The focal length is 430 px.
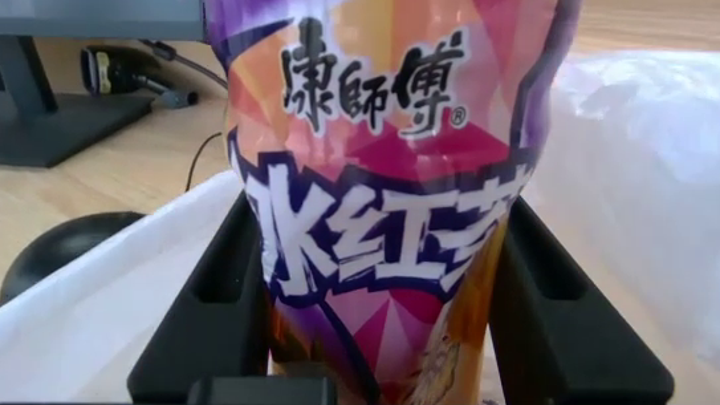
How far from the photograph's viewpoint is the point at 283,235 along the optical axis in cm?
7.2

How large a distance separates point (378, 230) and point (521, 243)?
0.04 metres

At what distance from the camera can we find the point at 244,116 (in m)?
0.07

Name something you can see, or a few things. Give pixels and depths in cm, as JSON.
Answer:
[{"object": "bottle", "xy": [371, 149], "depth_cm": 6.2}, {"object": "mouse", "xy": [66, 248], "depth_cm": 22.7}]

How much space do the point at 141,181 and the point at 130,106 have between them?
178 millimetres

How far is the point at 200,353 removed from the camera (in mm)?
69

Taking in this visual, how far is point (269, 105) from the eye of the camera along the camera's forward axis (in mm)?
63

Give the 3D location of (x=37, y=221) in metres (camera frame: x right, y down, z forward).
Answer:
(-0.231, 0.013, 0.300)

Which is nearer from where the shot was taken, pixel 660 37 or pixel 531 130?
pixel 531 130

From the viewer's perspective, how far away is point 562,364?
0.223ft

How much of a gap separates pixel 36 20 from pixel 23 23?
0.048ft

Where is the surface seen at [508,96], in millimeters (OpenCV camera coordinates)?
(22, -15, 63)

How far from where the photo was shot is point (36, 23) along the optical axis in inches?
14.81

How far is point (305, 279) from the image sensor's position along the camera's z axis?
2.93 inches

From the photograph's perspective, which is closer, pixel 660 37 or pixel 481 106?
pixel 481 106

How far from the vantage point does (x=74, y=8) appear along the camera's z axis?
36.8cm

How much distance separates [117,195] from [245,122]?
318 millimetres

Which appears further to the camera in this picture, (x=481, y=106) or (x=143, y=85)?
(x=143, y=85)
